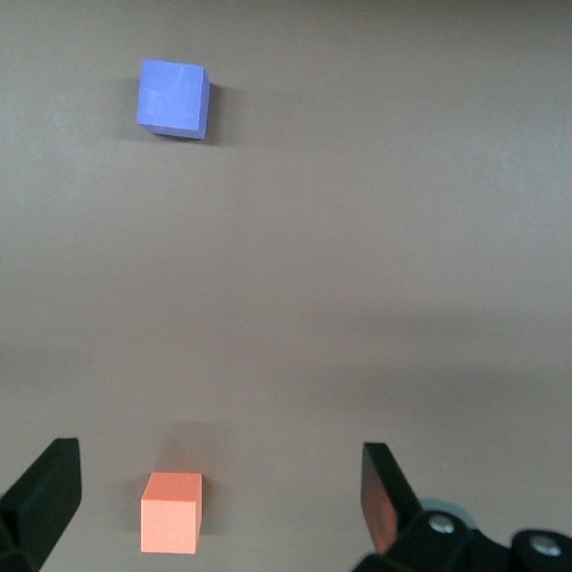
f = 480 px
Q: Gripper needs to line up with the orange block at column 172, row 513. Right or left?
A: left
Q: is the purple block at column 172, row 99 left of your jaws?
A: yep
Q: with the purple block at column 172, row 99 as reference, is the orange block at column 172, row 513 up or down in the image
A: down
